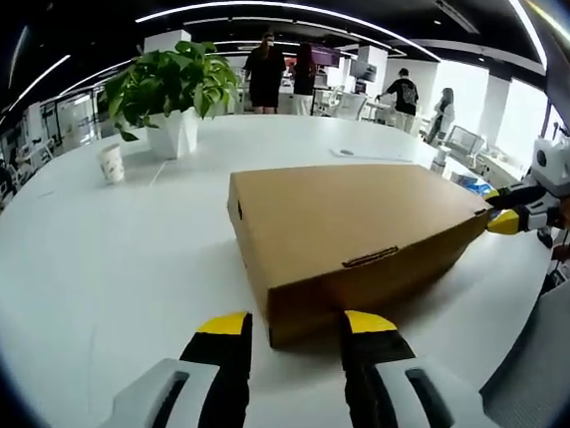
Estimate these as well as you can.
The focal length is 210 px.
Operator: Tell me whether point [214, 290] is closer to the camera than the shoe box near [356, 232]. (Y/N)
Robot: N
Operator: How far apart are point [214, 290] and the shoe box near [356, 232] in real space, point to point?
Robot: About 158 mm.
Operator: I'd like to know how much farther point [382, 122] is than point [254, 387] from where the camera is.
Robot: 3296 mm more distance.
